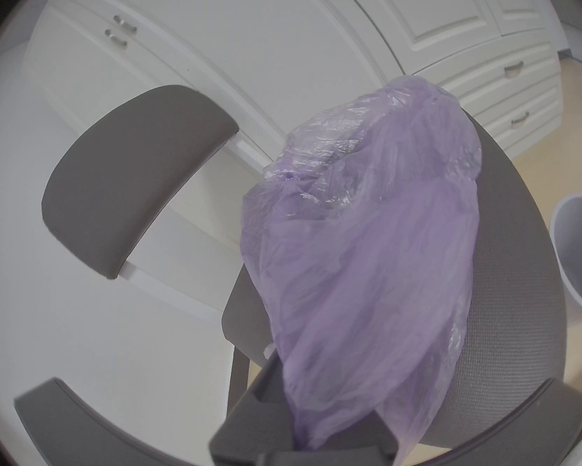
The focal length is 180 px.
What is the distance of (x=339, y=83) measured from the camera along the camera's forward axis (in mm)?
331

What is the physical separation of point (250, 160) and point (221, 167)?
128mm

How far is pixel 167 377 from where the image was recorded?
45.7 cm

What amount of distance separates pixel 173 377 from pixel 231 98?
34.70 inches

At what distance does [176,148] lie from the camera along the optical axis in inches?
10.42

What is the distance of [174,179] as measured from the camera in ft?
0.85

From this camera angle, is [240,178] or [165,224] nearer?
[240,178]

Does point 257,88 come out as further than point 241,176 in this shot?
No

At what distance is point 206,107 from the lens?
31.4cm

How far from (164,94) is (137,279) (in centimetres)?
34.4

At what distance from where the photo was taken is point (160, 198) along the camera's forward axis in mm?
247

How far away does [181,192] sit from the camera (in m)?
0.55

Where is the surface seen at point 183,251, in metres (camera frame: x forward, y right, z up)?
(0.715, -0.463, -0.078)

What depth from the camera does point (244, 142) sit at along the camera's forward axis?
38.9 cm

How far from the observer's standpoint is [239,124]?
40.4 cm

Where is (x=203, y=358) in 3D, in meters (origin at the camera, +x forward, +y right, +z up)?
(0.593, -0.360, -0.497)

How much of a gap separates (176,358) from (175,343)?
0.191ft

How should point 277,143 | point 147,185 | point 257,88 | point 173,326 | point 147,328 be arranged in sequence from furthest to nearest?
1. point 173,326
2. point 147,328
3. point 277,143
4. point 257,88
5. point 147,185

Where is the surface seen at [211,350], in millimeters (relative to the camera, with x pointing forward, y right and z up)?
(637, -339, -484)

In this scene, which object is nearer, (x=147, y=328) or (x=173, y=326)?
(x=147, y=328)

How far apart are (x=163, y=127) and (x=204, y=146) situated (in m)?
0.08

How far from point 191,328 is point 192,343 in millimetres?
59

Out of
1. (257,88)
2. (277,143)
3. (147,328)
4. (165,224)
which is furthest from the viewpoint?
(165,224)
